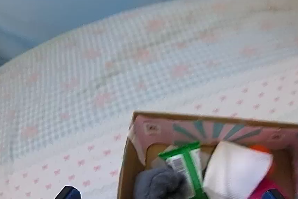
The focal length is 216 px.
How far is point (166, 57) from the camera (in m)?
0.529
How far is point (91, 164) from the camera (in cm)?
41.1
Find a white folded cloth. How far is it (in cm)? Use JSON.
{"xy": [236, 174], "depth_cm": 33.7}
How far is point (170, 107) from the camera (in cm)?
46.3
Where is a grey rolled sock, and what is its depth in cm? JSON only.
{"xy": [159, 194], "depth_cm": 29.8}
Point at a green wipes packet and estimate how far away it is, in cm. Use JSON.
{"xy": [186, 164], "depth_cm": 35.3}
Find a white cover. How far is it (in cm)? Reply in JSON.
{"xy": [67, 110], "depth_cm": 47.3}
